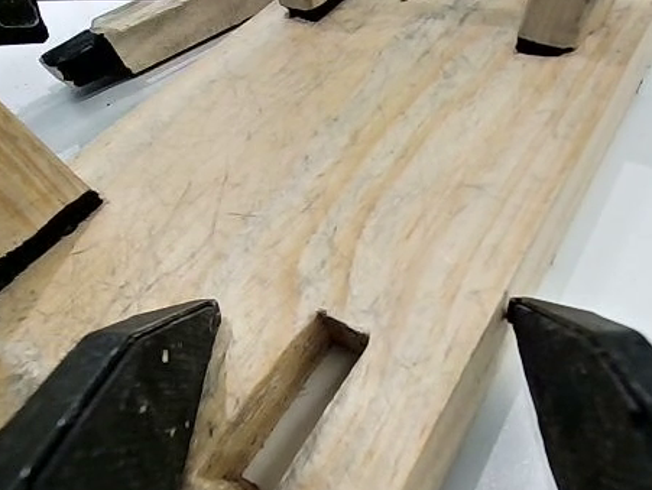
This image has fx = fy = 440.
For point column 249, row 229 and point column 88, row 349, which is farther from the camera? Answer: point column 249, row 229
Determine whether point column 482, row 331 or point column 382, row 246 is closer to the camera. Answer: point column 482, row 331
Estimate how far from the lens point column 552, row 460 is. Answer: 0.070 m
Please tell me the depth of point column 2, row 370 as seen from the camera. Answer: 0.107 m
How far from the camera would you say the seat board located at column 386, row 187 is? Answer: 0.116 m
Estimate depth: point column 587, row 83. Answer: 0.121 m
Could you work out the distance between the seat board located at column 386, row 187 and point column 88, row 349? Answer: 0.076 m
